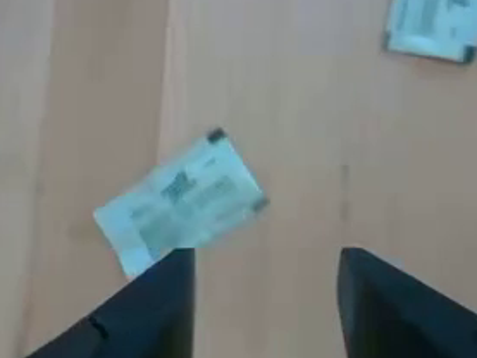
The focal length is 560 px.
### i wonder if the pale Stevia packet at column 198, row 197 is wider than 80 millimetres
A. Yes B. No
B

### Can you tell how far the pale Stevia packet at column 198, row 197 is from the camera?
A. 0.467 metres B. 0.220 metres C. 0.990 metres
B

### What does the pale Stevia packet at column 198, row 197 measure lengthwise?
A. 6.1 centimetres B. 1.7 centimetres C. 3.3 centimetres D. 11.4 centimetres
A

